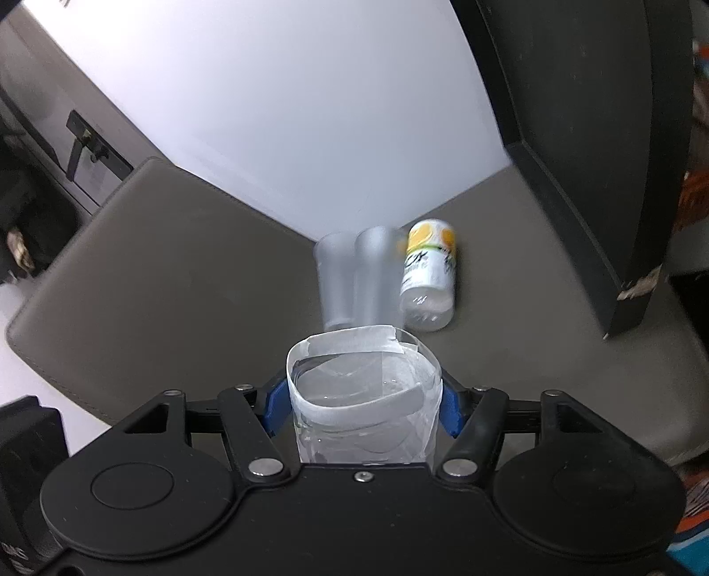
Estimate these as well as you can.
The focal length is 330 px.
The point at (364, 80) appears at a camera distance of 385 millimeters.
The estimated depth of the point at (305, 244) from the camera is 538 millimeters.
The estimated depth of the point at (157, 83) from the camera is 371 millimeters.
